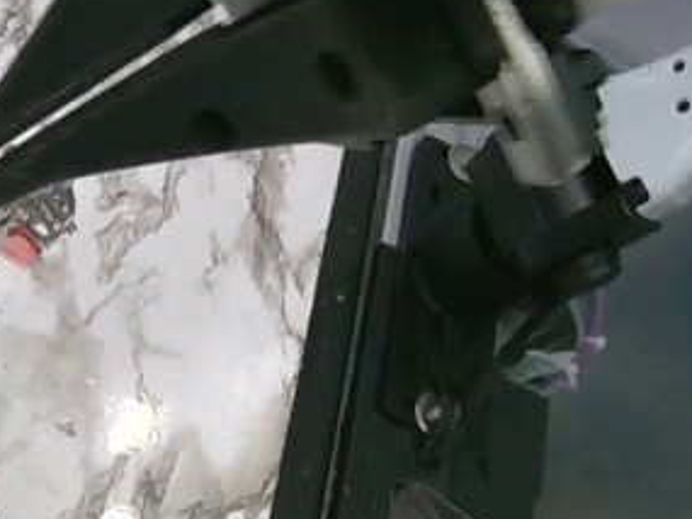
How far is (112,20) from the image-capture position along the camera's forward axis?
0.494ft

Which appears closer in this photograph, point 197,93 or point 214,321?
point 197,93

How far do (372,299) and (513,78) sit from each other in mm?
419

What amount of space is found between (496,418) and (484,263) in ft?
0.318

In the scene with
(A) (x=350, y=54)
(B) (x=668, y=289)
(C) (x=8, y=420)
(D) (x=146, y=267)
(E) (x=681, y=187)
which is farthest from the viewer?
(B) (x=668, y=289)

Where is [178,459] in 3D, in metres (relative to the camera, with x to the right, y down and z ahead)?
(-0.080, 0.096, 0.444)

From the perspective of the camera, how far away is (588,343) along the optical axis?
62.5cm

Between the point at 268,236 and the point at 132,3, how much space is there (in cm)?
38.8

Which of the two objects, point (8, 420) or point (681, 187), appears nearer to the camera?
point (8, 420)

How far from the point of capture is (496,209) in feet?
1.584

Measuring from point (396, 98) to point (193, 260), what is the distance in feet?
1.266

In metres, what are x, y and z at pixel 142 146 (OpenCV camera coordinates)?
(-0.034, -0.019, 0.161)

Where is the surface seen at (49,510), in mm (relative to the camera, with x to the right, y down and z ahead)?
(-131, 111, 400)

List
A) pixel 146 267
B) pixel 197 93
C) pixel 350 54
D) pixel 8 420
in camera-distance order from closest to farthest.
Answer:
pixel 350 54 → pixel 197 93 → pixel 8 420 → pixel 146 267

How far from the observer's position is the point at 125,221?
48.9cm

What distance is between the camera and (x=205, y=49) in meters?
0.144

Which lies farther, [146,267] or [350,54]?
[146,267]

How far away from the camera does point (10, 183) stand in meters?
0.174

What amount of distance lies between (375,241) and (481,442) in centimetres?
13.3

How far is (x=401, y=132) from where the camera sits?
12.7 centimetres

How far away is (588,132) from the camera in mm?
142

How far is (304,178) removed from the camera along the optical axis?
568 millimetres

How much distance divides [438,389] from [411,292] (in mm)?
60
